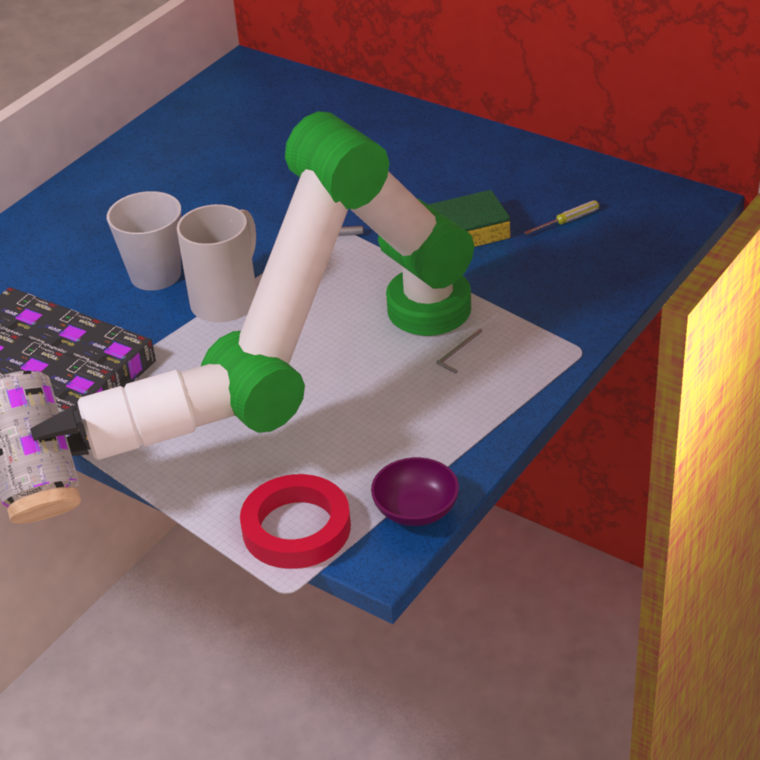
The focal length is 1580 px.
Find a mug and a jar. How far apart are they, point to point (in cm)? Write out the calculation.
Mug: at (218, 264), depth ≈ 185.5 cm
Jar: at (29, 461), depth ≈ 157.8 cm
Gap in the image plane ≈ 27.0 cm
Depth gap = 185.5 − 157.8 = 27.7 cm
Distance = √(gap in the image plane² + depth gap²) = √(27.0² + 27.7²) = 38.7 cm
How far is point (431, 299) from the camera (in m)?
1.854
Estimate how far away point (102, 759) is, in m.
2.377
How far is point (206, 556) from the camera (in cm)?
268.1
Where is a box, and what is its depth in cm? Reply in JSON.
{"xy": [68, 348], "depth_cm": 183.6}
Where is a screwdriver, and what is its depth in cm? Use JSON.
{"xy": [569, 215], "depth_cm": 201.9}
